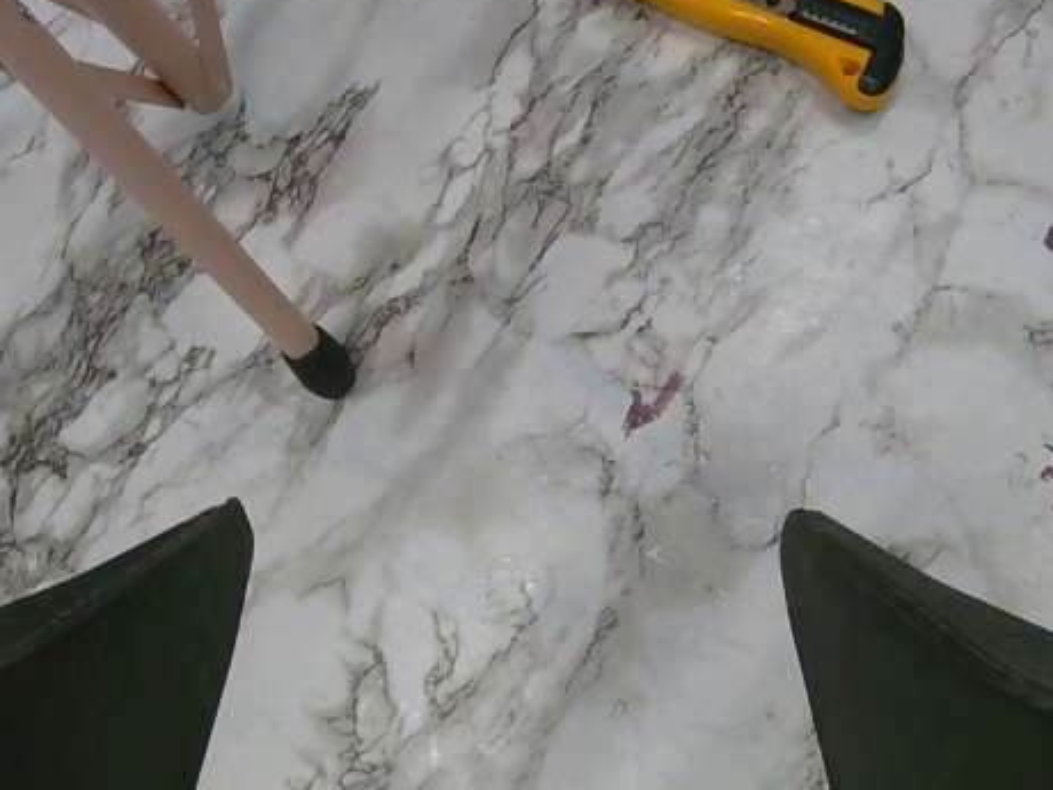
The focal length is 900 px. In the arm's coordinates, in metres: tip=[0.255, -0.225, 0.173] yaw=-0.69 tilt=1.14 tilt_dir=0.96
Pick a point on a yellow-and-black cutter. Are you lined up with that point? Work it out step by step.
Yellow-and-black cutter: pixel (838, 33)
Spot straight below the gripper: (616, 592)
Error right in the image ≈ 0.084 m
Error up in the image ≈ 0.187 m
Image right, in the arm's axes = (cos(yaw), sin(yaw)) = (cos(-0.69), sin(-0.69)) = (0.771, -0.637)
Image up, in the arm's axes = (-sin(yaw), cos(yaw)) = (0.637, 0.771)
Move = error right · image right + error up · image up = 0.084 · (0.771, -0.637) + 0.187 · (0.637, 0.771) = (0.184, 0.091) m
Target = tip + move = (0.255, -0.225) + (0.184, 0.091) = (0.439, -0.134) m
Length of the move = √(0.184² + 0.091²) = 0.205 m
Lined up (within 0.02 m)? 0.205 ≥ 0.02, so no
